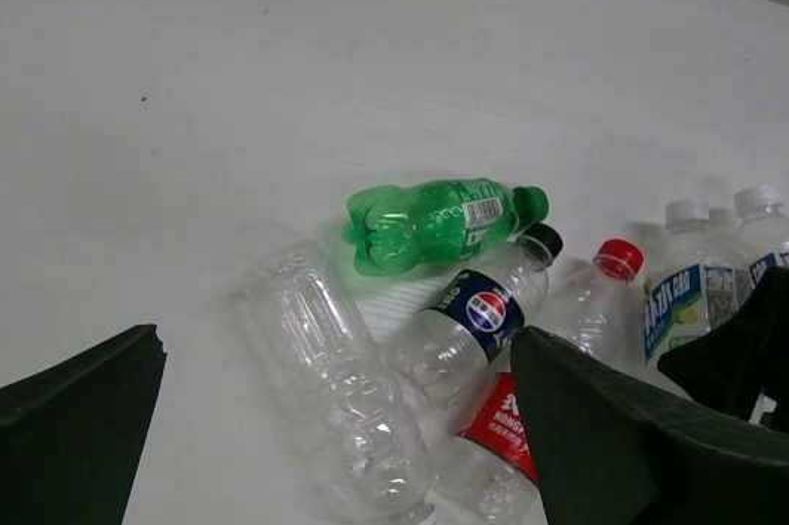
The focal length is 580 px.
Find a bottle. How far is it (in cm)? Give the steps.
Position in the image: (344, 395)
Edge pixels: (298, 435), (397, 380)
Apparent size = √((397 - 298)² + (435 - 380)²) = 113 px
Actual size ≈ 7.8 cm
Distance from the camera = focal length · actual size / apparent size = 580 · 7.8 / 113 = 40.0 cm
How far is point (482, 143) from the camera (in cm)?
47.2
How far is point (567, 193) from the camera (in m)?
0.475
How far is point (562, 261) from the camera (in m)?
0.460
